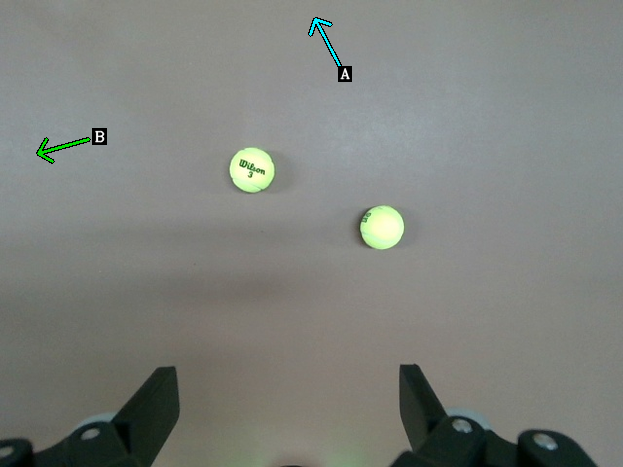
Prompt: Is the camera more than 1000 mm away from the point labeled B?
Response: no

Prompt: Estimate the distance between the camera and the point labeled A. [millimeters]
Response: 582 mm

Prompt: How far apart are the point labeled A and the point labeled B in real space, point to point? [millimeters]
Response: 500 mm

